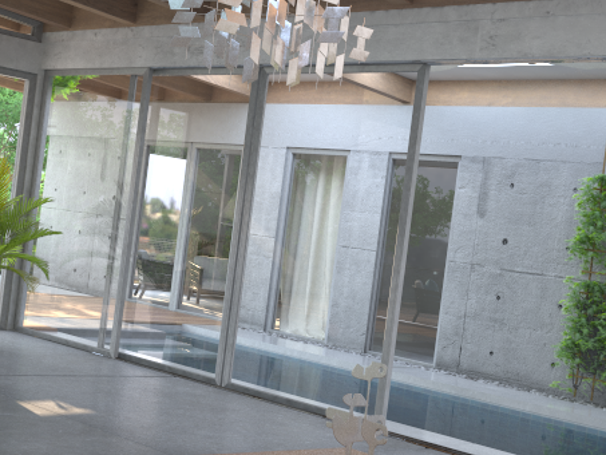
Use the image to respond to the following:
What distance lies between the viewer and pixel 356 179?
9.16 m

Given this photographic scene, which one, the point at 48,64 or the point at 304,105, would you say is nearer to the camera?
the point at 304,105

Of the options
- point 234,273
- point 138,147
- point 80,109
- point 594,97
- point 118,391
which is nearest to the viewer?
point 118,391

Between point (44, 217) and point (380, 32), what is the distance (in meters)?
4.74

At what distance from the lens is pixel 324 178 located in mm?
9413

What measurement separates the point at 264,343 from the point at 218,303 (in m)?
0.68

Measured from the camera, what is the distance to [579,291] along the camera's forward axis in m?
12.1

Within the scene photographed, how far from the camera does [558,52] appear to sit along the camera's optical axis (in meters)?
7.78

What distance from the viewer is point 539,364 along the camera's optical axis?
12683 mm

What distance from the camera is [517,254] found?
13.0 m

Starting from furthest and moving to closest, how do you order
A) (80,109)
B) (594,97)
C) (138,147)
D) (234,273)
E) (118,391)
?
(594,97) > (80,109) > (138,147) > (234,273) > (118,391)

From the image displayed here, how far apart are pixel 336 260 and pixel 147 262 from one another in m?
2.42

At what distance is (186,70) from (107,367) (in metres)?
2.77

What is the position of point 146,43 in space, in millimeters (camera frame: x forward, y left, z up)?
(11047, 1456, 1710)

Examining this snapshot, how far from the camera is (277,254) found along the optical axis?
9.72m

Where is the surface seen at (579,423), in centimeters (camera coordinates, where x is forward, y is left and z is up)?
(1109, -259, -183)

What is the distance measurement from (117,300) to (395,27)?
156 inches

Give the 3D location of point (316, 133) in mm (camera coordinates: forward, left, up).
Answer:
(9524, -107, 755)

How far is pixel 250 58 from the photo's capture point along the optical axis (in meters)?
4.30

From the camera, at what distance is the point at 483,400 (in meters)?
11.9

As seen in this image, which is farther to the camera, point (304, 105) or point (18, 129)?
point (18, 129)

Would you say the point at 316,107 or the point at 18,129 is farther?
the point at 18,129

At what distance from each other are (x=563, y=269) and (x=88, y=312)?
4981 millimetres
